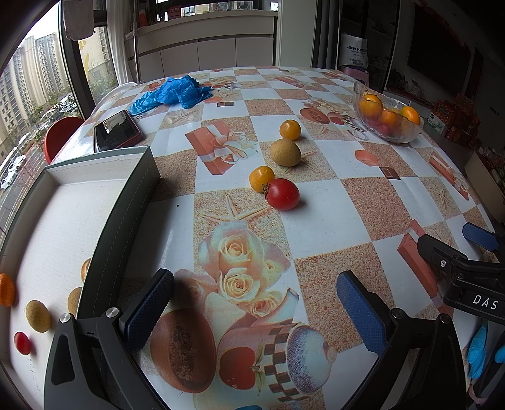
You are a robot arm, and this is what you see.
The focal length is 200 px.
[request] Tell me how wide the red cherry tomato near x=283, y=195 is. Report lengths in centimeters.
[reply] 2.3 centimeters
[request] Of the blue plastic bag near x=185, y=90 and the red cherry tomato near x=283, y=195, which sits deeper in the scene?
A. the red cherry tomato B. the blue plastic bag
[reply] B.
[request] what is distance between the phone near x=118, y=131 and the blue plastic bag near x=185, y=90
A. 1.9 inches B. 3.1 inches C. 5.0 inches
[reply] C.
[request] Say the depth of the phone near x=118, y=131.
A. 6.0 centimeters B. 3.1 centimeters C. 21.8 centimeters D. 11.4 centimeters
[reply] C.
